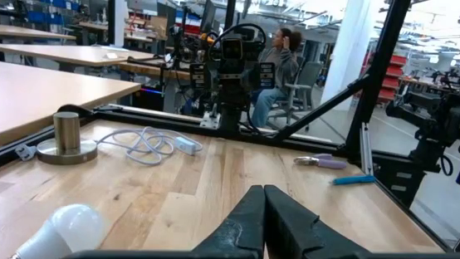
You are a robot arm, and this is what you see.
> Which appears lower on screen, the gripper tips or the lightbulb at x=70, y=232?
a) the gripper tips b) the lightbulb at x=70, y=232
b) the lightbulb at x=70, y=232
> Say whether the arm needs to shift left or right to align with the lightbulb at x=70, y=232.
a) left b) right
a) left
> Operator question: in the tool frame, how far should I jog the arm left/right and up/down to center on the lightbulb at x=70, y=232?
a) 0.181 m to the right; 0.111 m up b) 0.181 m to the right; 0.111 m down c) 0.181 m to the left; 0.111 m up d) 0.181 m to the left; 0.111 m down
d) 0.181 m to the left; 0.111 m down
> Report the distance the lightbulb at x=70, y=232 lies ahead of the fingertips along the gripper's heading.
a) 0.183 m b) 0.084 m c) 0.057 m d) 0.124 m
d) 0.124 m
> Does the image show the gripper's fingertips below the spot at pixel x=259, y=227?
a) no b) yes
a) no
